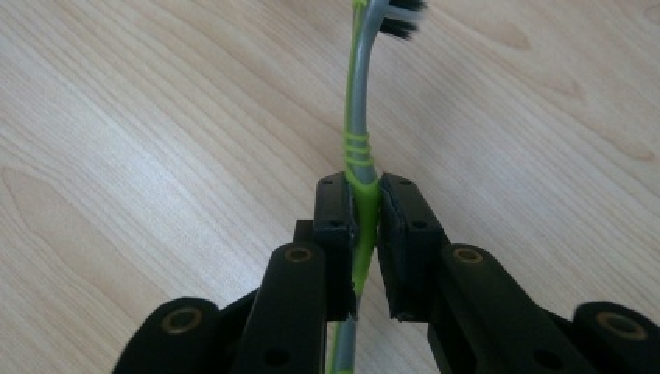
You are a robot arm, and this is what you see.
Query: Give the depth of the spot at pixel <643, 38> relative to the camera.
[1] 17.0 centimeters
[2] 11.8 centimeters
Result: 1
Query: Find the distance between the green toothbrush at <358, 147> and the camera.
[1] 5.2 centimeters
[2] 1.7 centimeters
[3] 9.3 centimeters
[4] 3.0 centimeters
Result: 3
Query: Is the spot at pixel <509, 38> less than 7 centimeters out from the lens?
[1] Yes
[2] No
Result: 2
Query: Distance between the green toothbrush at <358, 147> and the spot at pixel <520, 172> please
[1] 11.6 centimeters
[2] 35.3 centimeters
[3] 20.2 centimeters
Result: 1
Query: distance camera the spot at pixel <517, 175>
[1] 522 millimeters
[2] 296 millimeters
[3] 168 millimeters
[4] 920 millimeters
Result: 3
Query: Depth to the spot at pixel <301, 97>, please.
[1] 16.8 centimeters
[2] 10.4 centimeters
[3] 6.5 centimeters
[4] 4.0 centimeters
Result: 1
